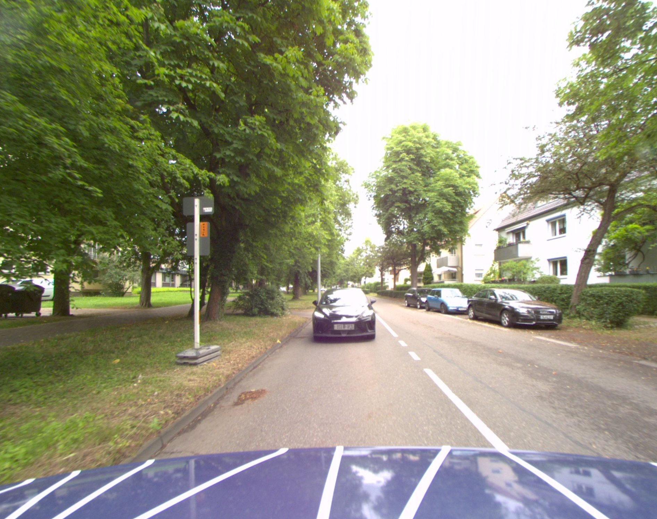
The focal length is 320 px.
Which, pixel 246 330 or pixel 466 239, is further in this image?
pixel 466 239

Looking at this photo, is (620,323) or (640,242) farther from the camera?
(640,242)

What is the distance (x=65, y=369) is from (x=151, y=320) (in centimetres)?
875

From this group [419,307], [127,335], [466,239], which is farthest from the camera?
[466,239]

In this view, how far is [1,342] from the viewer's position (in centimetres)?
833

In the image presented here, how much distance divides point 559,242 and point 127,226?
25124 millimetres

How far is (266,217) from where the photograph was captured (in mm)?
10371

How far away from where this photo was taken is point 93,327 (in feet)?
37.8

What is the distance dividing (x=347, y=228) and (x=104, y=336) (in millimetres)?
34595

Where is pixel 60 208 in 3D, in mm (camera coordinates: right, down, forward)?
(-3435, -634, 4290)

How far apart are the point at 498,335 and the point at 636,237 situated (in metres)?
10.1

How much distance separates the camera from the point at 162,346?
25.1ft

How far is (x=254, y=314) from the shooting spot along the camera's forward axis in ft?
47.4

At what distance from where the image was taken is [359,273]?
7493 cm

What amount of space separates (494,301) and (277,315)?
9.25 meters

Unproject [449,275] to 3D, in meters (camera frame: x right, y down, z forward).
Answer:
(15.50, 2.09, 39.51)

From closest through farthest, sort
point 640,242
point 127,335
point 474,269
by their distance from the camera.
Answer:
point 127,335, point 640,242, point 474,269

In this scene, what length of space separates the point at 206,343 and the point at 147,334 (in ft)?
7.79

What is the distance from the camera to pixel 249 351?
23.4ft

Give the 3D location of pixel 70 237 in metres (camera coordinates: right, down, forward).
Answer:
(-3.27, -0.26, 4.20)

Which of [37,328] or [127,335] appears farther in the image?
[37,328]

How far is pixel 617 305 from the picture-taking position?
959cm

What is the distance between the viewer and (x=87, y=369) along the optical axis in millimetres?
5695
